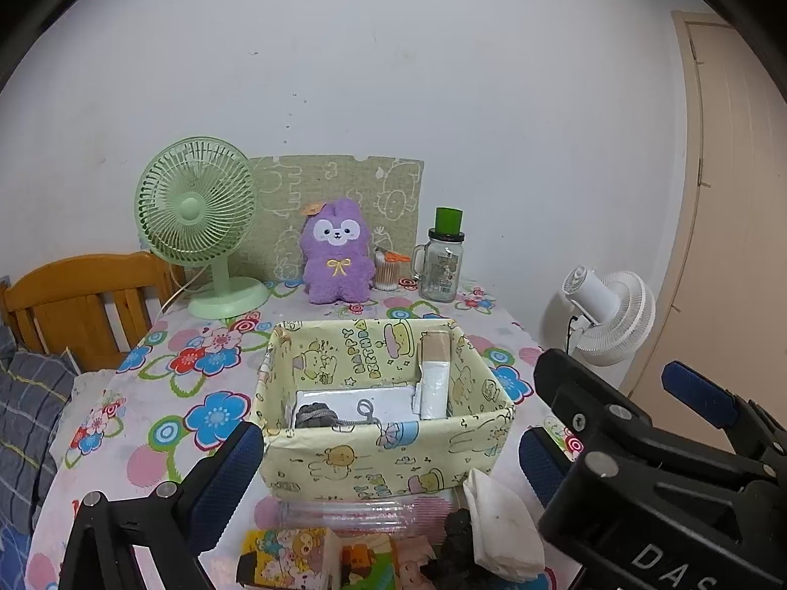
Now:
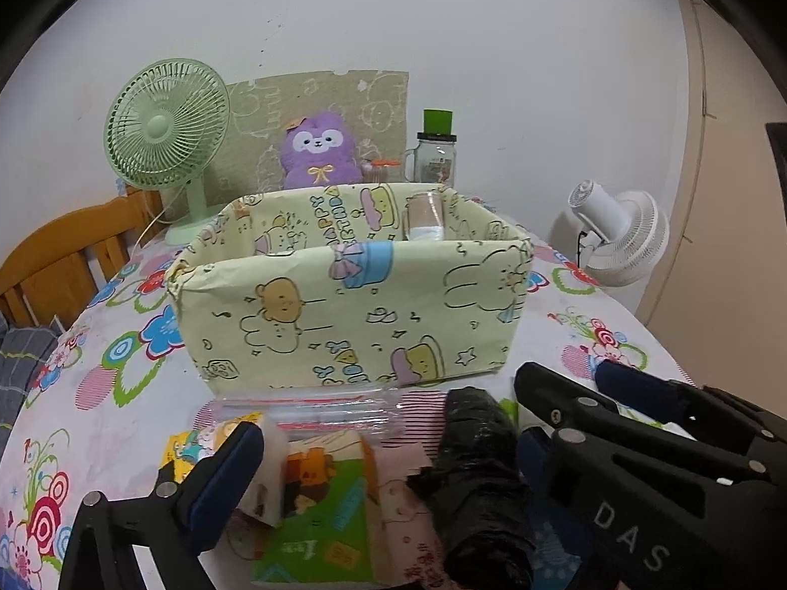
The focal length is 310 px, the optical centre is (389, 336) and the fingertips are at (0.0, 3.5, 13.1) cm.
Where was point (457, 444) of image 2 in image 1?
[453, 549]
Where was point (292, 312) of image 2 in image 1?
[347, 461]
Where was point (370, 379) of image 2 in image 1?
[392, 491]
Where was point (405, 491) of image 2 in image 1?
[416, 569]
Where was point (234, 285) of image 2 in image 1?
[310, 447]
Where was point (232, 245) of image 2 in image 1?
[279, 372]
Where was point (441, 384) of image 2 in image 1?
[440, 491]
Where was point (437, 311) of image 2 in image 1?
[443, 455]
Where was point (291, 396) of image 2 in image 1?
[339, 508]
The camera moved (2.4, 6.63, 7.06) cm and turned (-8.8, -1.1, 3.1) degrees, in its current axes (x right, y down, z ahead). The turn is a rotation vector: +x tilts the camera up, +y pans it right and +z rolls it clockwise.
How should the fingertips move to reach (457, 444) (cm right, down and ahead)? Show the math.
Same point in image 1: (453, 549)
Lens distortion: too large to triangulate
Depth by eye ≈ 12.8 cm
Right of the camera ≈ 3.0 cm
Down from the camera ≈ 4.7 cm
From the fingertips = (right, down, depth) - fingertips = (3.0, 4.7, 12.8) - (0.0, 3.5, 13.1) = (3.0, 1.2, -0.3) cm
Between the fingers? maybe
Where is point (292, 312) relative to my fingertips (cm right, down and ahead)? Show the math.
Same point in image 1: (347, 461)
Lens distortion: too large to triangulate
Depth by eye ≈ 13.9 cm
Right of the camera ≈ -4.5 cm
Down from the camera ≈ -1.1 cm
From the fingertips = (right, down, depth) - fingertips = (-4.5, -1.1, 13.9) - (0.0, 3.5, 13.1) = (-4.5, -4.6, 0.8) cm
Between the fingers? no
